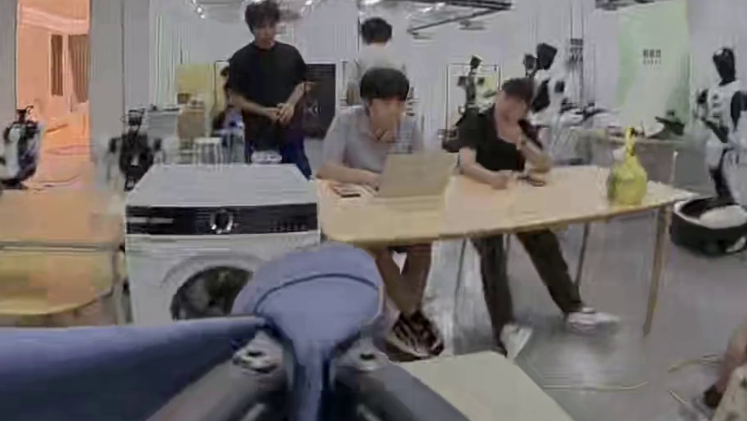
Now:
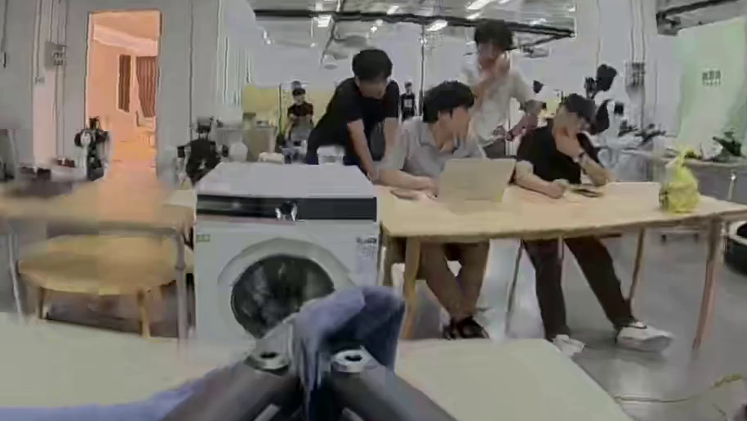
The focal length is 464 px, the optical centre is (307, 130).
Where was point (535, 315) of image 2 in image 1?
[479, 297]
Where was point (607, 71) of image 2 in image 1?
[548, 50]
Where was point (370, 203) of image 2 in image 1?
[310, 210]
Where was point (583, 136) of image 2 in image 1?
[525, 121]
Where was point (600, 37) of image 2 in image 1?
[538, 11]
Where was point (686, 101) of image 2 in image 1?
[626, 79]
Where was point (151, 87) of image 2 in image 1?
[83, 67]
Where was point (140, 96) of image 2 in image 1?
[72, 79]
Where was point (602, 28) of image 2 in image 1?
[541, 2]
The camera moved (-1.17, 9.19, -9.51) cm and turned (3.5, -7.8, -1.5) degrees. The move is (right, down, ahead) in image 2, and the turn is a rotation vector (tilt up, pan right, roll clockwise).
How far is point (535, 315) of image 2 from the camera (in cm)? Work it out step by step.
In image 1: (479, 297)
Lens distortion: too large to triangulate
Estimated depth ≈ 232.5 cm
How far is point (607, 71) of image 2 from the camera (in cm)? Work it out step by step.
In image 1: (548, 50)
Lens distortion: too large to triangulate
Estimated depth ≈ 358.3 cm
